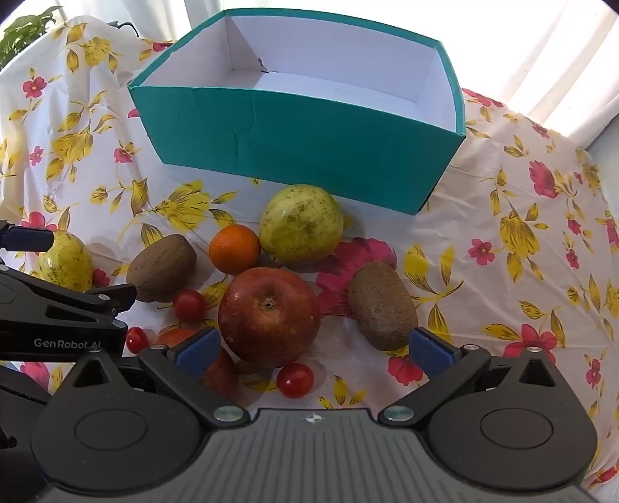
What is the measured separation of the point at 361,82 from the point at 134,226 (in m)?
0.34

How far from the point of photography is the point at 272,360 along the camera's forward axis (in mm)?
176

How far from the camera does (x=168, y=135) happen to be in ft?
0.76

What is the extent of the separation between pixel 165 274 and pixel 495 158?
0.41m

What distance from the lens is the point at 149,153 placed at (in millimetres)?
285

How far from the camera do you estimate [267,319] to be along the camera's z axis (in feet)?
0.56

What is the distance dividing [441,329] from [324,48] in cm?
35.8

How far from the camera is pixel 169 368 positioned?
6.8 centimetres

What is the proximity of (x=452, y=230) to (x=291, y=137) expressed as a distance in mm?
179

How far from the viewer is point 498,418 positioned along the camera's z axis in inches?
1.73

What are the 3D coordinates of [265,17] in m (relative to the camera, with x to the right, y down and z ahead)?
(-0.061, -0.311, 0.269)

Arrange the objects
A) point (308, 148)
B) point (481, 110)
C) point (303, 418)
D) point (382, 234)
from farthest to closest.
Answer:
point (481, 110), point (382, 234), point (308, 148), point (303, 418)

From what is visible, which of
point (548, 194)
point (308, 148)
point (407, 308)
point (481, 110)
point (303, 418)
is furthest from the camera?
point (481, 110)

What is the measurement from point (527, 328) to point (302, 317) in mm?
235

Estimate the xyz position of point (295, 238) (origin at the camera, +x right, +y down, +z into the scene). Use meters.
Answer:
(-0.013, -0.015, 0.201)

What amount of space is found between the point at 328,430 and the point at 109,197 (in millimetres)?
329

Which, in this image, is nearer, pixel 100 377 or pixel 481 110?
pixel 100 377

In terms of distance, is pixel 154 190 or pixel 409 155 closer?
pixel 409 155

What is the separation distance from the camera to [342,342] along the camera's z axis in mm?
219

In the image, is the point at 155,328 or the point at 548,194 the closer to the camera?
the point at 155,328

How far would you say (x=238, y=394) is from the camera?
198 mm

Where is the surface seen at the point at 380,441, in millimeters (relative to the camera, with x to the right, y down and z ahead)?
(12, 34, 45)

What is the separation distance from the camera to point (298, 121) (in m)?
0.20
